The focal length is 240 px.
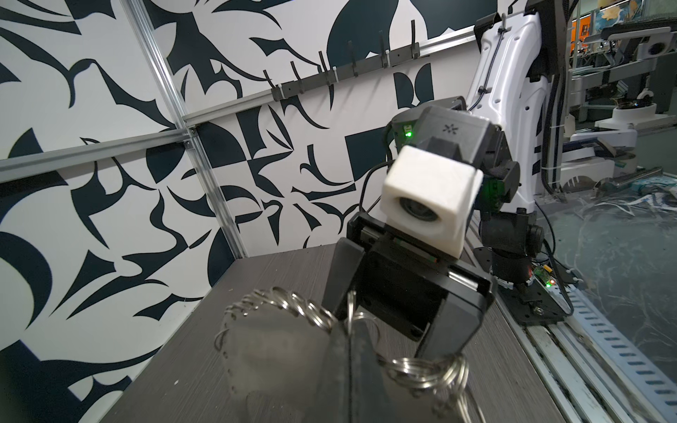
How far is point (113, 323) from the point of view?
19.12 inches

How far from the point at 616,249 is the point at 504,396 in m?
0.39

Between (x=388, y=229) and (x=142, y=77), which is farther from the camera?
(x=142, y=77)

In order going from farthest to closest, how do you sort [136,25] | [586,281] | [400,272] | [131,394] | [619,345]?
[136,25] → [131,394] → [586,281] → [619,345] → [400,272]

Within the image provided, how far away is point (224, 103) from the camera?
2.257 ft

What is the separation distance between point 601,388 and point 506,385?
10.1 cm

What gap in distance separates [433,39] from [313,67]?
31.5 cm

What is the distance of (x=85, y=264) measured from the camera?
46.3 centimetres

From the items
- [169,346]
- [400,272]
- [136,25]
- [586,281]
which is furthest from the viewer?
[136,25]

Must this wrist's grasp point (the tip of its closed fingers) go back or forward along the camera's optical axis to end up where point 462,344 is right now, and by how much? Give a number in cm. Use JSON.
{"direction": "forward", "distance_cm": 2.6}

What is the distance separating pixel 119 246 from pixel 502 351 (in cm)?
76.5

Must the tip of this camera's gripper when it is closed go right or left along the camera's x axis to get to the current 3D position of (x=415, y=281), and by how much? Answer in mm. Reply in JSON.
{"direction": "right", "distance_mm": 43}

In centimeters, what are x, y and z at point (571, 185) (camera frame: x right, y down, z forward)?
(64.1, -4.4, 67.8)

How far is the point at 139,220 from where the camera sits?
57.3 cm

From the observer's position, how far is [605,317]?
1.165ft

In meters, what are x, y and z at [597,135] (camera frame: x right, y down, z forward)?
(0.722, -0.180, 0.681)

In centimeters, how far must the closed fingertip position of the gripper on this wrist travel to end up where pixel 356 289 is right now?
7.3

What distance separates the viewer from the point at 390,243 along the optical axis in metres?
0.16

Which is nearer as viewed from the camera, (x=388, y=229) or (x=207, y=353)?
(x=388, y=229)

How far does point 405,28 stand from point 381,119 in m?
0.21

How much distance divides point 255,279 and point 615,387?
0.71m

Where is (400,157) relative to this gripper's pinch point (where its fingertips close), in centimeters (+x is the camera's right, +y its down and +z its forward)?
(2.6, -7.1, 1.8)

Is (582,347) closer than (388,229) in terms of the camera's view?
No

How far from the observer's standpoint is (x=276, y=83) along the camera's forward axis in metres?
0.67

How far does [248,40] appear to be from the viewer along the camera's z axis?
64.3 cm

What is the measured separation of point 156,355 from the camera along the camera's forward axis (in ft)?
1.69

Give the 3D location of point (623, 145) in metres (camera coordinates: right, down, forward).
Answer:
(0.792, -0.150, 0.676)
